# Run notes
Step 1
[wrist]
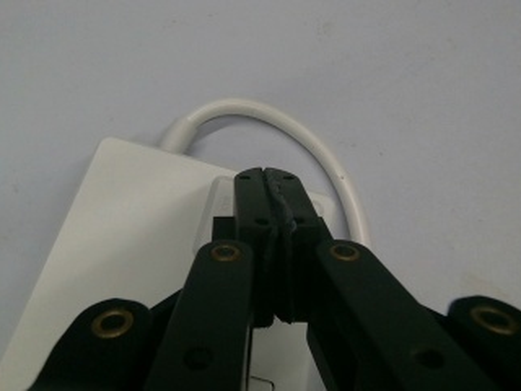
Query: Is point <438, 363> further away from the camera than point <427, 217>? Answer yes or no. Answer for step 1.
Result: No.
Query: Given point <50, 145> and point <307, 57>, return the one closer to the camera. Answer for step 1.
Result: The closer one is point <50, 145>.
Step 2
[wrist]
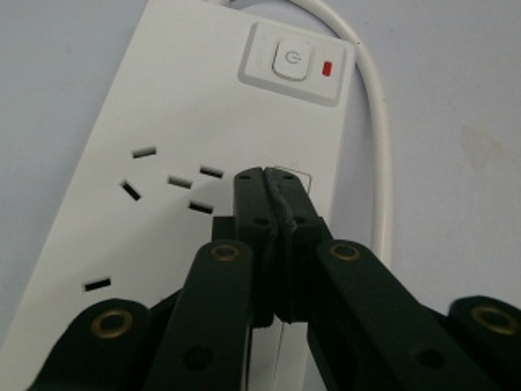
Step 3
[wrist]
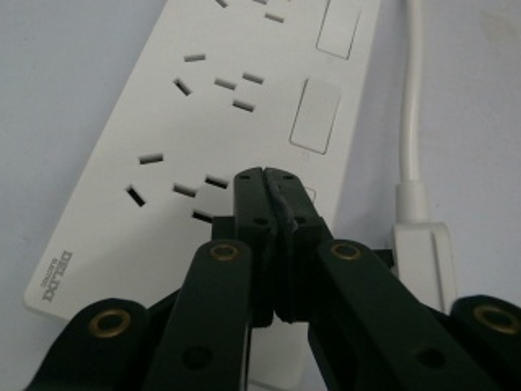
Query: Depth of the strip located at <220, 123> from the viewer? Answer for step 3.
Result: Roughly 5.0 inches.
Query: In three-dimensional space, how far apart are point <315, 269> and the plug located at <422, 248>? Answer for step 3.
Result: Estimated: 2.3 inches.
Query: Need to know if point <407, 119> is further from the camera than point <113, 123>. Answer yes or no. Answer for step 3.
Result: Yes.
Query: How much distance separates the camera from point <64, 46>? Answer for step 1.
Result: Looks like 6.3 inches.
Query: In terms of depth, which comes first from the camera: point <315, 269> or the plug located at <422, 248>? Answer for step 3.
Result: Closer: point <315, 269>
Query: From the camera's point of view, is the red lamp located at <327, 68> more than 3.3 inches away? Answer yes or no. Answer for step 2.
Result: Yes.
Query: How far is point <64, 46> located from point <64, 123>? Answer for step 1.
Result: Close to 1.6 inches.
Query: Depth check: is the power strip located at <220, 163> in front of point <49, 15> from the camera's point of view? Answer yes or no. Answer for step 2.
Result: Yes.
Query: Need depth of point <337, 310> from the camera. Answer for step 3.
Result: 2.6 inches.
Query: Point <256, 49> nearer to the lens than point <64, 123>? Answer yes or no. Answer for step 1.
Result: No.
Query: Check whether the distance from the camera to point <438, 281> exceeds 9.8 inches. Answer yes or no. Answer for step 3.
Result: No.
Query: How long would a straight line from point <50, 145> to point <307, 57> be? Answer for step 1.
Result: The distance is about 4.9 inches.
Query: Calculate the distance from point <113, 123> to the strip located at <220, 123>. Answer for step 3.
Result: Around 1.5 inches, point to point.
